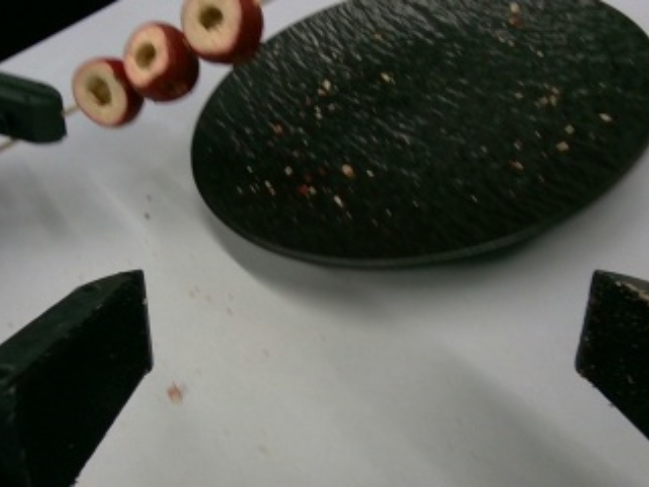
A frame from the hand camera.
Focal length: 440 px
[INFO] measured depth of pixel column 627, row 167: 15cm.
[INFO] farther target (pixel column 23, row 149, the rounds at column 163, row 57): Pixel column 23, row 149.
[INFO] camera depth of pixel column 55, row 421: 6cm.
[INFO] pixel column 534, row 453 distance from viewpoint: 12cm.
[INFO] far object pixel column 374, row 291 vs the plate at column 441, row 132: The plate at column 441, row 132.
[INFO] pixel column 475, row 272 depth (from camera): 16cm.
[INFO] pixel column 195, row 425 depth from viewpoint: 15cm.
